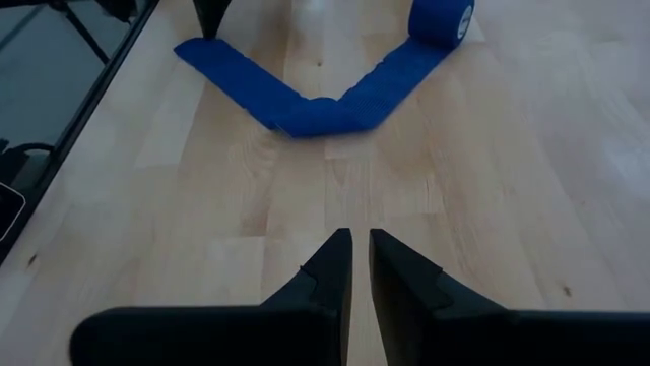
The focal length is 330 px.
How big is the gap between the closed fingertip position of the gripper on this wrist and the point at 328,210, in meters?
0.137

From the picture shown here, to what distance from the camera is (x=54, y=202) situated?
0.278 metres

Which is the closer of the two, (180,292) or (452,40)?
(180,292)

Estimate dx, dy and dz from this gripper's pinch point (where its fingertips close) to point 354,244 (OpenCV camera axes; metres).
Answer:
(0.009, 0.023, 0.119)

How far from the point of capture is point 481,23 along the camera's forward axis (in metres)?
0.368

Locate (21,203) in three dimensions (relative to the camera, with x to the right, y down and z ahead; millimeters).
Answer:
(-246, 15, 263)

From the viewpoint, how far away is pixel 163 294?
0.722ft

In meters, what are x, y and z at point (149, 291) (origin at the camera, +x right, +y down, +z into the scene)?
(-0.121, 0.072, 0.222)

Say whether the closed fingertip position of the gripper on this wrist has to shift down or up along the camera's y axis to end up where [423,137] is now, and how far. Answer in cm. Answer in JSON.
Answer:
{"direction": "up", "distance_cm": 5.8}

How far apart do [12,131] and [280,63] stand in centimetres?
28.5

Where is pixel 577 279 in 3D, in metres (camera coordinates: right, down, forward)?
(0.152, 0.057, 0.198)

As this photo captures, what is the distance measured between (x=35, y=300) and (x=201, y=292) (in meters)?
0.121

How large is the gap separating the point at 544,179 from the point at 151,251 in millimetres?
295

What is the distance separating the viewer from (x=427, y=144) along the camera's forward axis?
27.3 cm

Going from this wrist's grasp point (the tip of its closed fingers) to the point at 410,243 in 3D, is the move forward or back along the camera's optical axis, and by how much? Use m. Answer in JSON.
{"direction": "forward", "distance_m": 0.114}

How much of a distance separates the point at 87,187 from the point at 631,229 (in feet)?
1.360

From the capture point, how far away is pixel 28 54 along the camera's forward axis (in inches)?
17.16

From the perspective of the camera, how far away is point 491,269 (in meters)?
0.207

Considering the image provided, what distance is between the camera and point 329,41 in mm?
379

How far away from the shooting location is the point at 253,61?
1.218 ft

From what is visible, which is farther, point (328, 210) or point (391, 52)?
point (391, 52)

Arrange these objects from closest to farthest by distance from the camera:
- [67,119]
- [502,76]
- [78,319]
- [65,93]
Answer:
1. [78,319]
2. [502,76]
3. [67,119]
4. [65,93]

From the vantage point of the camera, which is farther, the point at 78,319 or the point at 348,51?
the point at 348,51

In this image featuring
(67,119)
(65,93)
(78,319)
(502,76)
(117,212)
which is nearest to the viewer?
(78,319)

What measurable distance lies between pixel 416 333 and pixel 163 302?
20.3cm

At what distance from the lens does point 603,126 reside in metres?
0.265

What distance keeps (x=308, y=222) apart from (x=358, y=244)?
40 mm
